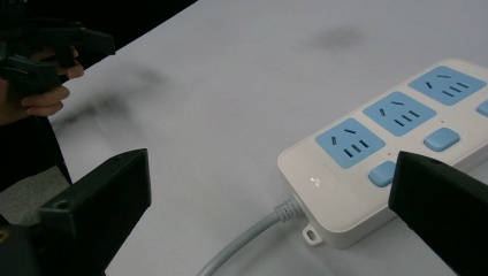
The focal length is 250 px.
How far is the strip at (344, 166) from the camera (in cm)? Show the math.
True size ≈ 7.3 cm
Edge pixels: (322, 129), (379, 225)
Size in pixels = √((379 - 322)² + (225 - 129)²) = 112 px
Depth = focal length · true size / size in pixels = 250 · 7.3 / 112 = 16.3 cm
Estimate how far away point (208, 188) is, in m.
0.22
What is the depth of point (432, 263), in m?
0.14
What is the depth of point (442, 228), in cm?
7.0
